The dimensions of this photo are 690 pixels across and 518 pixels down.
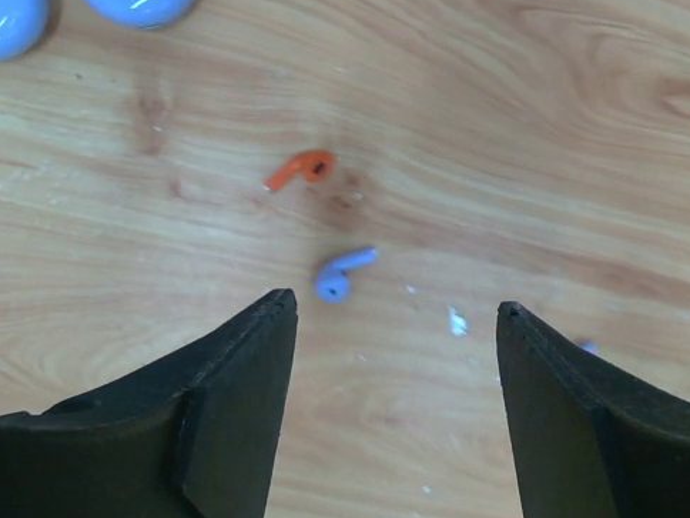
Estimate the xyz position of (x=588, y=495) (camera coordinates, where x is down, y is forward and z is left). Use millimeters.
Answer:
(32, 73, -33)

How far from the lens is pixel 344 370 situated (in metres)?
0.270

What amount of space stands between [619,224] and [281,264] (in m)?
0.166

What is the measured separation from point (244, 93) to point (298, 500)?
19.5cm

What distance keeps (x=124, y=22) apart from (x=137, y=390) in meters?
0.191

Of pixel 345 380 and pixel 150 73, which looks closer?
pixel 150 73

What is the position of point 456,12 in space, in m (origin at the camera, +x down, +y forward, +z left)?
(-0.112, 0.246, -0.051)

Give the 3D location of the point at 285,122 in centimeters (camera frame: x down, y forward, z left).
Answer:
(-6.1, 25.1, 2.6)

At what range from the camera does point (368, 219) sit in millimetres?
259

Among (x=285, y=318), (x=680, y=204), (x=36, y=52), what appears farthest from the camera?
(x=680, y=204)

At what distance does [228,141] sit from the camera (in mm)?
251

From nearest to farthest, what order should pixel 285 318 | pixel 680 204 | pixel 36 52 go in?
pixel 285 318 < pixel 36 52 < pixel 680 204

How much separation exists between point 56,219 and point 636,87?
27.5 cm

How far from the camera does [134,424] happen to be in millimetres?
69

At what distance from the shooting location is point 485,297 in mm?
267

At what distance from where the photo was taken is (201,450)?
8.8 centimetres

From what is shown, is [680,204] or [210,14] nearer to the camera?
[210,14]

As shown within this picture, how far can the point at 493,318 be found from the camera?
10.59 inches

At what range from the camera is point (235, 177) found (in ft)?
0.833

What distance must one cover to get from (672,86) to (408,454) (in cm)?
22.3

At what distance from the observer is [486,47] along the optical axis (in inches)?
9.80
